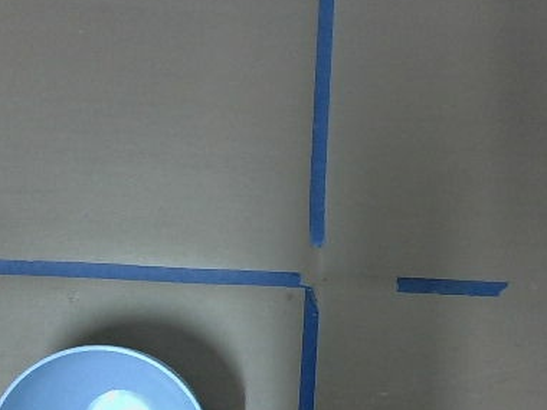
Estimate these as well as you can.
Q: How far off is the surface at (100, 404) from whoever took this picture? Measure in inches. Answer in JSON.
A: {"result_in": 17.5}
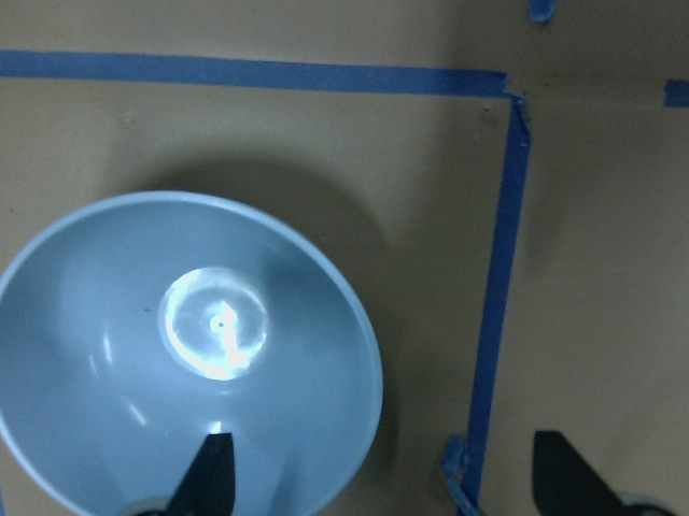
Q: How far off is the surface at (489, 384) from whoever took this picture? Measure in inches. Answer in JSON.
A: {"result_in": 9.1}
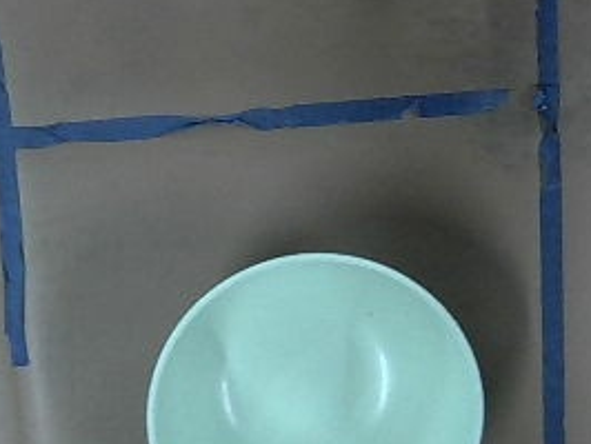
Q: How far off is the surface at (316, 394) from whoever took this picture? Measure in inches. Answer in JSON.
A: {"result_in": 18.2}
